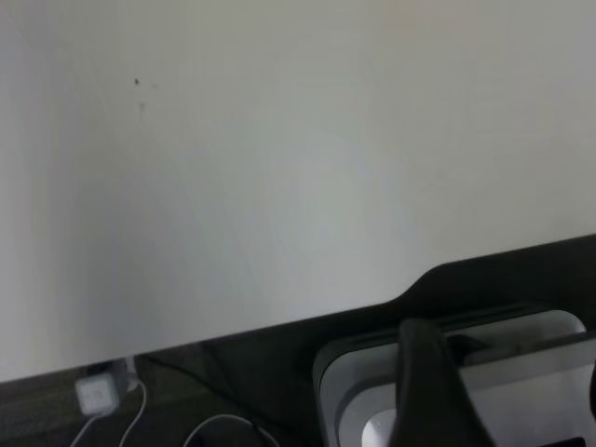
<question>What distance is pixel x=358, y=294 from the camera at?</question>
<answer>Roughly 21in.</answer>
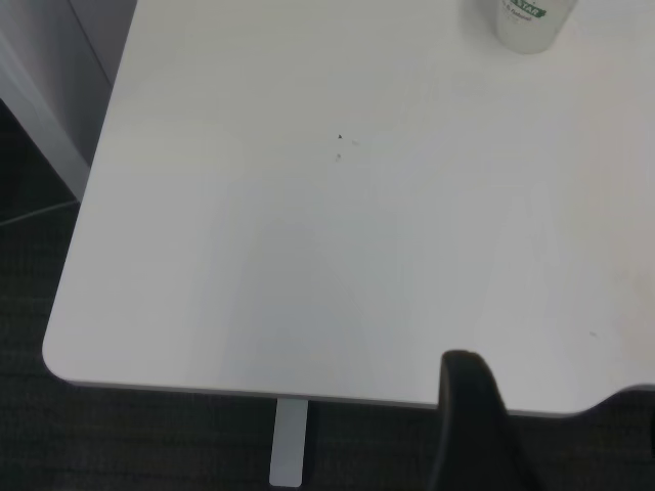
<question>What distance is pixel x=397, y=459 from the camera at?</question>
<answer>Roughly 52in.</answer>
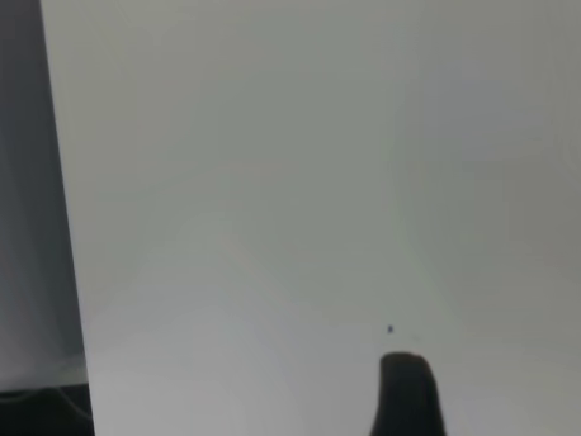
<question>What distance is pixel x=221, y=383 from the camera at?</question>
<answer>Roughly 19in.</answer>
